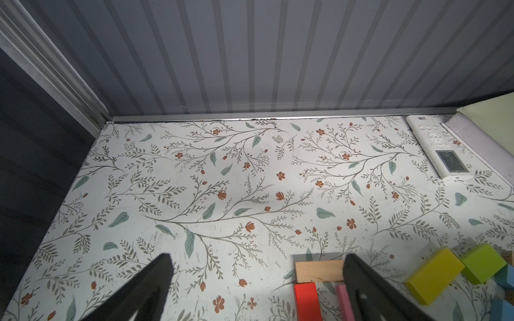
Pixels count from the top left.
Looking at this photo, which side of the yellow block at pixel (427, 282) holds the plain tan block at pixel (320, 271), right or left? Left
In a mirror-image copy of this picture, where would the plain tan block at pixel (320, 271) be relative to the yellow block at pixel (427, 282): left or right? Right
